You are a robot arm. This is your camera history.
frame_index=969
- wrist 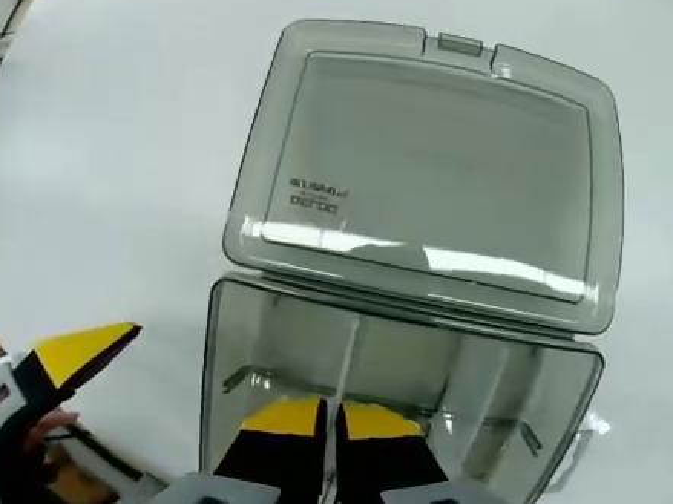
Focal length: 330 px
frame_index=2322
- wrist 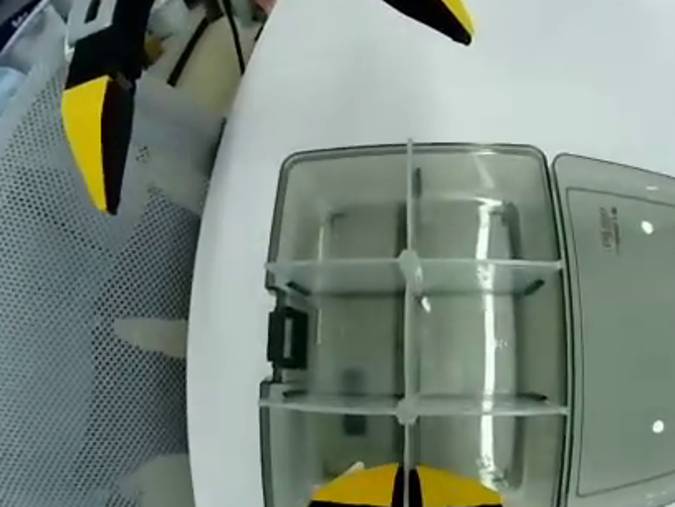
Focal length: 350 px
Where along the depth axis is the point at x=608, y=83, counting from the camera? ~17.6 cm.
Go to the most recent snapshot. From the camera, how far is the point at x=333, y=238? ~18.7 cm.
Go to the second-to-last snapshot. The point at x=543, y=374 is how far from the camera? ~13.3 cm.
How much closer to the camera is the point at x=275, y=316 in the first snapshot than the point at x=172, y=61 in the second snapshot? 134.4 cm.
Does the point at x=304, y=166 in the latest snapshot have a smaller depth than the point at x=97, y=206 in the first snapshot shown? Yes.
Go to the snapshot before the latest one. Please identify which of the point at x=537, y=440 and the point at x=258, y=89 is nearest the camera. The point at x=537, y=440.
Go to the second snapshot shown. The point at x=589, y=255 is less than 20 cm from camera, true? Yes.
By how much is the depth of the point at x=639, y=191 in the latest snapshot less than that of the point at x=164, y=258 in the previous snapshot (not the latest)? 5.1 cm.
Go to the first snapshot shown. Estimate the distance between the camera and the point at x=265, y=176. ~13.1 cm.
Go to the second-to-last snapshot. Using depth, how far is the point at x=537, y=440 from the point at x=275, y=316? ~14.8 cm.
